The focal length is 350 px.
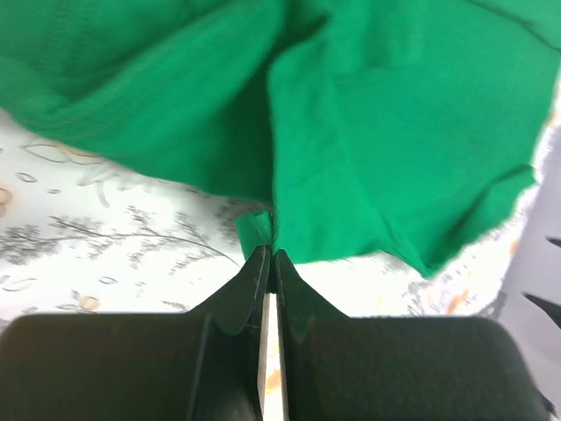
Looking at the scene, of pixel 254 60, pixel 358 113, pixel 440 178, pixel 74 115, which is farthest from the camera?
pixel 440 178

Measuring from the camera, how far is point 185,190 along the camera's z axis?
0.183m

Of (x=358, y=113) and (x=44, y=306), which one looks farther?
(x=358, y=113)

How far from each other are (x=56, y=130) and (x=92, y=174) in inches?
1.67

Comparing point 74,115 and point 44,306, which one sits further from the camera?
point 44,306

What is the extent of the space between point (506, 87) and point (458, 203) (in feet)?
0.447

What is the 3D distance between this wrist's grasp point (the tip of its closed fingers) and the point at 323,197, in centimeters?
8.0

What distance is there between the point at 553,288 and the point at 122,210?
0.801m

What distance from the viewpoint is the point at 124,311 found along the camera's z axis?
191 mm

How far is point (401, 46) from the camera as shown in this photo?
222 mm

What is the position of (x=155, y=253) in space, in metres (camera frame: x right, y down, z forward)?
(-0.063, 0.022, 0.184)

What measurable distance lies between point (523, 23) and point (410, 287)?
301 millimetres

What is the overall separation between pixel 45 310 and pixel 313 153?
0.520 feet

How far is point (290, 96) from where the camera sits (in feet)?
0.589

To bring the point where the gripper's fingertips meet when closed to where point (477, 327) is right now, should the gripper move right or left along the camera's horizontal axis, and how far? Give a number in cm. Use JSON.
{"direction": "right", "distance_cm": 2.1}

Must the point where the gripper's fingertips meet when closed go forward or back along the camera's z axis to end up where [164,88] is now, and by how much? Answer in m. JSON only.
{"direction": "back", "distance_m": 0.019}

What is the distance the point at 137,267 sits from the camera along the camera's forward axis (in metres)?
0.181

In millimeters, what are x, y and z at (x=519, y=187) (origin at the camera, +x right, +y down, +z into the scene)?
(335, -36, 463)

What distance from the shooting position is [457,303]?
54.5cm

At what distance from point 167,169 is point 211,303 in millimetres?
90

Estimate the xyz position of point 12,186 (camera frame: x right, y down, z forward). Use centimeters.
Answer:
(-10.4, -1.1, 13.5)

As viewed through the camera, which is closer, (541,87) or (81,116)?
(81,116)

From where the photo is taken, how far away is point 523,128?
0.443 meters

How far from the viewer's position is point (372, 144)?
26.2cm

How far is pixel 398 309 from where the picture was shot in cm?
40.8

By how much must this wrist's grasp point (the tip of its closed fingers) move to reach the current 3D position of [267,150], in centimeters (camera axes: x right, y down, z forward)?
(-0.2, -5.3, 4.3)

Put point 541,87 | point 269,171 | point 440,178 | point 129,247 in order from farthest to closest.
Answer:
point 541,87, point 440,178, point 269,171, point 129,247
